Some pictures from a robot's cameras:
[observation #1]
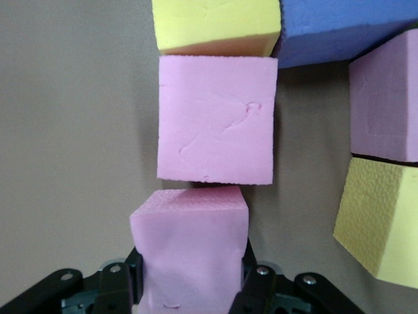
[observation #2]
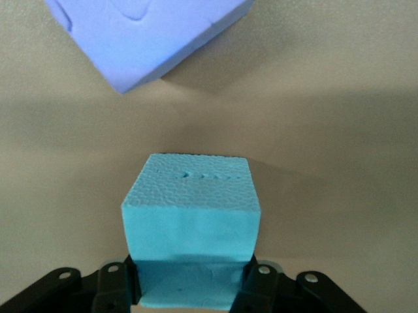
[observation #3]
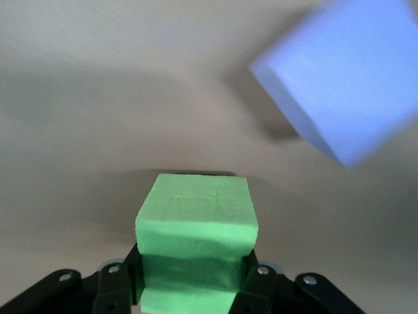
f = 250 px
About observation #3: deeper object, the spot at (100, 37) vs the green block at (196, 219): spot at (100, 37)
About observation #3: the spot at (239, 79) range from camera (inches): 6.6
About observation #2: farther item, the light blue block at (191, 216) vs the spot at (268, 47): spot at (268, 47)
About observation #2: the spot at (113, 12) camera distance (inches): 3.0
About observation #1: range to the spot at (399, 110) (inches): 4.9
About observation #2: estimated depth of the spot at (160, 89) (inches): 5.6
